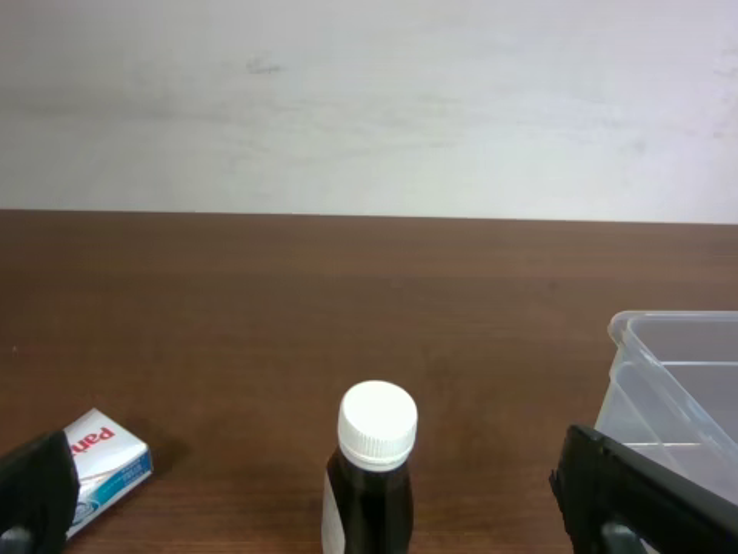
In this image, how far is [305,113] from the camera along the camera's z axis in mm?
576

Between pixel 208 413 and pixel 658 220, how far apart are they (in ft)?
2.064

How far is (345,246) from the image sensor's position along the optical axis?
56.2cm

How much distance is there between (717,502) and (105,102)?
632 mm

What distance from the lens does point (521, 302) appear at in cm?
48.8

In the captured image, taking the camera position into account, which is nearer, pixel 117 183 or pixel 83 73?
pixel 83 73

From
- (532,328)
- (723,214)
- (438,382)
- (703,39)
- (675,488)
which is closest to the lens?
(675,488)

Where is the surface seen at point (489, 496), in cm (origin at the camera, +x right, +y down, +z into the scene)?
(6.9, 12.7, 29.5)

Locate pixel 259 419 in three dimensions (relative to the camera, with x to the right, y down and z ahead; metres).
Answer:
(-0.074, 0.095, 0.327)

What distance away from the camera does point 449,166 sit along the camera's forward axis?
2.052 feet

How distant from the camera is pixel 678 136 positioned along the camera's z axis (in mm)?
636

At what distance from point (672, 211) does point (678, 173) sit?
0.172 feet

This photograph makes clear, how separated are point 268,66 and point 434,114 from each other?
198 millimetres

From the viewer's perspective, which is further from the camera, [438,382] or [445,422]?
[438,382]

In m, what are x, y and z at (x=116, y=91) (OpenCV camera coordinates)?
(-0.287, -0.211, 0.540)

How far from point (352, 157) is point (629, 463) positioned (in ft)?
1.831

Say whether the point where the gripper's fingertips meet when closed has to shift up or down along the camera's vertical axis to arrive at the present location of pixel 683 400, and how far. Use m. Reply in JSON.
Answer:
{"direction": "down", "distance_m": 0.020}

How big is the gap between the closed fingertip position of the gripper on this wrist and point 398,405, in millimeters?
102

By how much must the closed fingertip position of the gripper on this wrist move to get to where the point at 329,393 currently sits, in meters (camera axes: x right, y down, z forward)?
(-0.019, 0.049, 0.261)

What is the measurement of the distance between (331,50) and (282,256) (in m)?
0.234

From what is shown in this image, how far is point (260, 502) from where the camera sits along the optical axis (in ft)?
0.897

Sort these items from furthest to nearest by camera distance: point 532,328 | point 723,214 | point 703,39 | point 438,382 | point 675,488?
point 723,214 > point 703,39 > point 532,328 > point 438,382 > point 675,488

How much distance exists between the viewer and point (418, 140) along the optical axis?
606 millimetres

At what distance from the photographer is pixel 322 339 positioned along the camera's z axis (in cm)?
40.9

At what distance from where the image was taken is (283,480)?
0.288 metres

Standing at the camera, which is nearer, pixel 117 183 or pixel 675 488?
pixel 675 488

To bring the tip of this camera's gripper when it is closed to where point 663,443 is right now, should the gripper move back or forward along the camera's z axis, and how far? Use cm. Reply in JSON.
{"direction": "forward", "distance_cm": 14.9}
